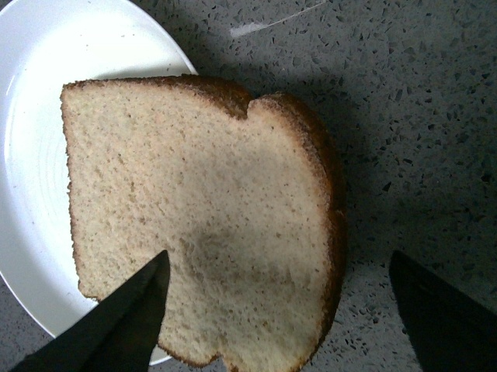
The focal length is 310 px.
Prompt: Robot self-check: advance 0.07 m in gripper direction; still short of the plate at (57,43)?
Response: Yes

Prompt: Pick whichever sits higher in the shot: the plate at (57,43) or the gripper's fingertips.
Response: In the shot, the plate at (57,43) appears higher than the gripper's fingertips.

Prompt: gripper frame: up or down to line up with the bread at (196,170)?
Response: Move up.

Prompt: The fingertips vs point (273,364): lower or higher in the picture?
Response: The fingertips are higher in the picture.

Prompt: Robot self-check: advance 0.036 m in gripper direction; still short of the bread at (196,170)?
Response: No

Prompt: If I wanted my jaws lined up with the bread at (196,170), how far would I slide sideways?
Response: From here, 2.6 cm left.

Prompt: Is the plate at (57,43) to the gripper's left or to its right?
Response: Left for the plate at (57,43).

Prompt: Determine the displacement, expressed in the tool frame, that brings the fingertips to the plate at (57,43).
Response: Move the gripper 10.4 cm left, 5.7 cm up and 9.3 cm forward.

